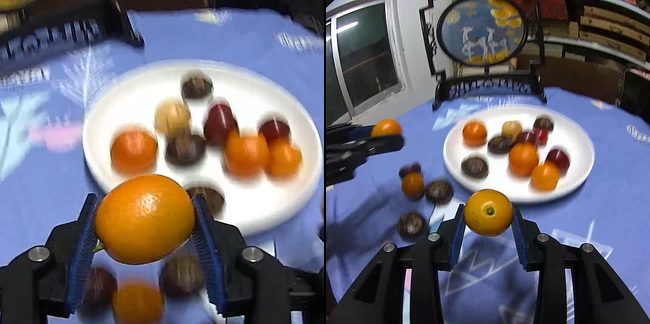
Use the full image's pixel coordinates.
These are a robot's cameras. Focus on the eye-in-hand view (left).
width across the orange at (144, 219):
3.9cm
